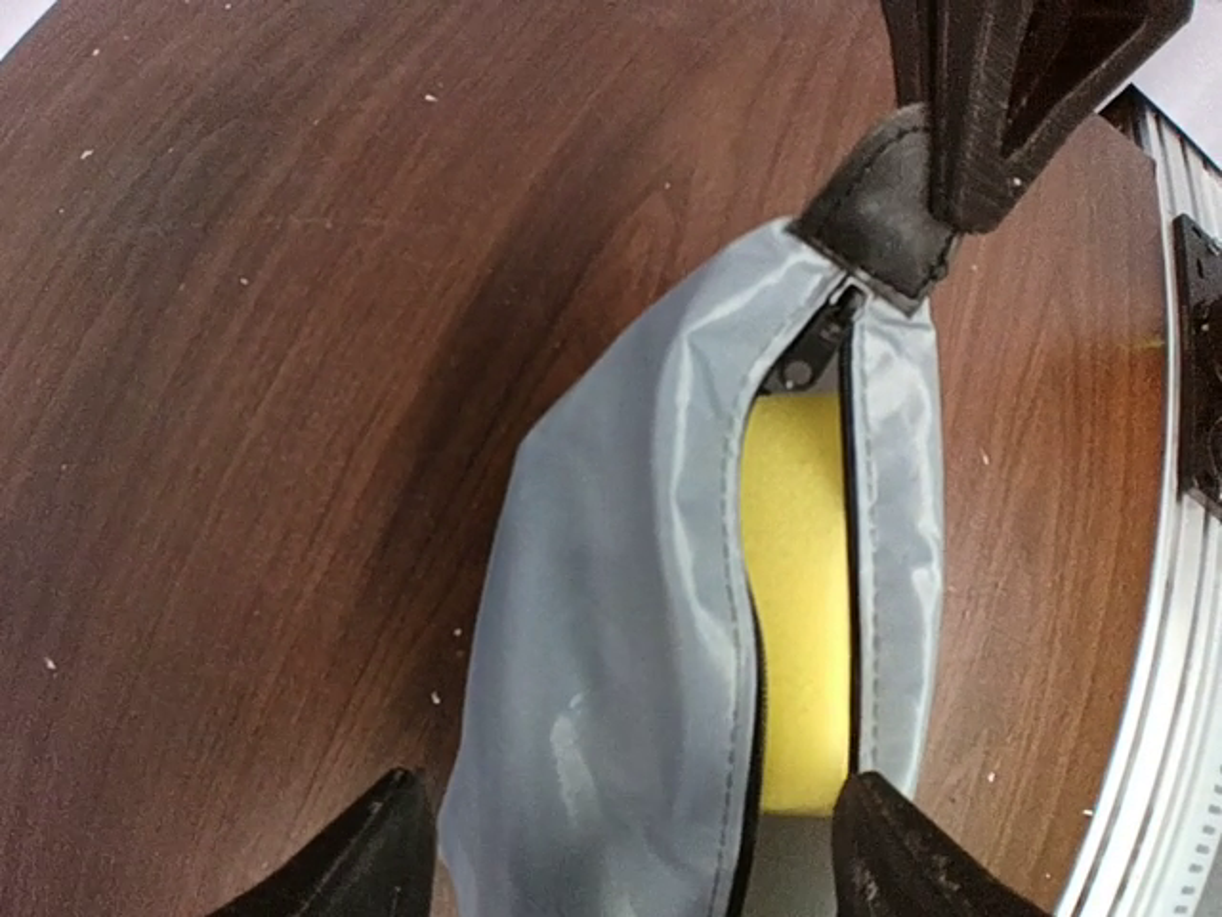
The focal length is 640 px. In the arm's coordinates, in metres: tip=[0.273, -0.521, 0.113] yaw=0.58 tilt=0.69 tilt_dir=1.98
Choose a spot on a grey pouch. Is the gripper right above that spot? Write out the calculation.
Grey pouch: pixel (604, 793)
Going straight down, the gripper lands at: (629, 801)
Offset right in the picture ≈ -0.004 m
Offset up in the picture ≈ 0.001 m
Picture right, in the arm's axes = (cos(yaw), sin(yaw)) = (cos(0.58), sin(0.58)) = (0.836, 0.548)
Picture up, in the arm's axes = (-sin(yaw), cos(yaw)) = (-0.548, 0.836)
Move = offset right * picture right + offset up * picture up = -0.004 * (0.836, 0.548) + 0.001 * (-0.548, 0.836) = (-0.004, -0.001) m
Goal = tip + move = (0.273, -0.521) + (-0.004, -0.001) = (0.269, -0.522) m
Length of the move = sqrt((-0.004)^2 + (-0.001)^2) = 0.004 m
Lined up (within 0.02 m)? 0.004 < 0.02, so yes
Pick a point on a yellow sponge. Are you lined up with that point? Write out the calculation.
Yellow sponge: pixel (795, 526)
Going straight down, the gripper lands at: (629, 801)
Offset right in the picture ≈ 0.029 m
Offset up in the picture ≈ 0.048 m
Picture right, in the arm's axes = (cos(yaw), sin(yaw)) = (cos(0.58), sin(0.58)) = (0.836, 0.548)
Picture up, in the arm's axes = (-sin(yaw), cos(yaw)) = (-0.548, 0.836)
Move = offset right * picture right + offset up * picture up = 0.029 * (0.836, 0.548) + 0.048 * (-0.548, 0.836) = (-0.002, 0.056) m
Goal = tip + move = (0.273, -0.521) + (-0.002, 0.056) = (0.271, -0.465) m
Length of the move = sqrt((-0.002)^2 + 0.056^2) = 0.056 m
Lined up (within 0.02 m)? 0.056 >= 0.02, so no
